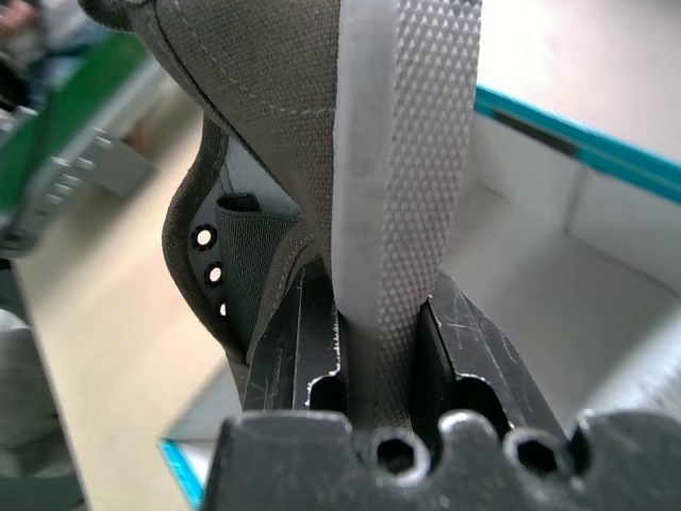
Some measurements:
Where along the depth axis is the ribbed sole seen at (416, 128), counting from the camera (mm)?
=> Around 58mm.
Quick one: point (514, 231) nearer the lens than point (38, 298)? Return a boolean.
=> True
Given 100mm, is point (438, 164) nearer the camera than that? Return a boolean.
=> True
Roughly how far is the ribbed sole seen at (416, 128) from point (559, 192) in the actual scene (mm)?
=> About 187mm apart.
Distance of point (554, 191) from the lens (mm)?
=> Depth: 216mm.
What distance is point (559, 192) from the camera at (mm)?
=> It's roughly 214mm from the lens.
